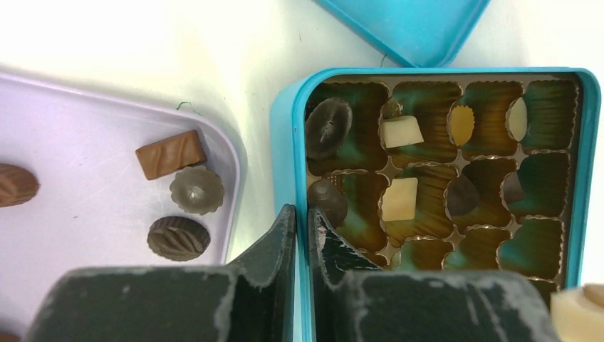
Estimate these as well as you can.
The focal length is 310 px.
Trimming one side off the image so that the part of the lilac tray at pixel [85, 128] is cut out, which side goes, the right or left?
a. right
b. left
b
Would a gripper starting at the left edge of the image have less or more risk of hitting the fluted round than one at the right edge?
a. more
b. less
a
